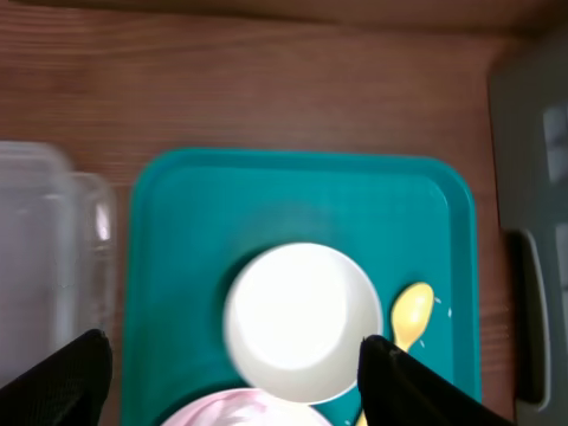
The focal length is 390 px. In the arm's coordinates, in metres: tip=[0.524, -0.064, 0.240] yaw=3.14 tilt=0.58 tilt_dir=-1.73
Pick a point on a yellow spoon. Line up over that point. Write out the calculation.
Yellow spoon: at (413, 307)
Spot straight below the gripper: (208, 283)
Gap right in the picture ≈ 0.179 m
Gap up in the picture ≈ -0.021 m
Picture right, in the arm's axes = (cos(yaw), sin(yaw)) = (cos(3.14), sin(3.14)) = (-1.000, 0.002)
Picture up, in the arm's axes = (-sin(yaw), cos(yaw)) = (-0.002, -1.000)
Move = gap right × picture right + gap up × picture up = 0.179 × (-1.000, 0.002) + (-0.021) × (-0.002, -1.000) = (-0.179, 0.021) m
Target = tip + move = (0.524, -0.064) + (-0.179, 0.021) = (0.345, -0.043) m
Length of the move = √((-0.179)² + 0.021²) = 0.180 m
Lined up to begin with (within 0.02 m)? 0.180 ≥ 0.02, so no
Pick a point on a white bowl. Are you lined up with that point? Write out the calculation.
White bowl: at (302, 303)
Spot straight below the gripper: (208, 283)
Gap right in the picture ≈ 0.082 m
Gap up in the picture ≈ -0.017 m
Picture right, in the arm's axes = (cos(yaw), sin(yaw)) = (cos(3.14), sin(3.14)) = (-1.000, 0.002)
Picture up, in the arm's axes = (-sin(yaw), cos(yaw)) = (-0.002, -1.000)
Move = gap right × picture right + gap up × picture up = 0.082 × (-1.000, 0.002) + (-0.017) × (-0.002, -1.000) = (-0.082, 0.017) m
Target = tip + move = (0.524, -0.064) + (-0.082, 0.017) = (0.442, -0.047) m
Length of the move = √((-0.082)² + 0.017²) = 0.084 m
Lined up (within 0.02 m)? 0.084 ≥ 0.02, so no
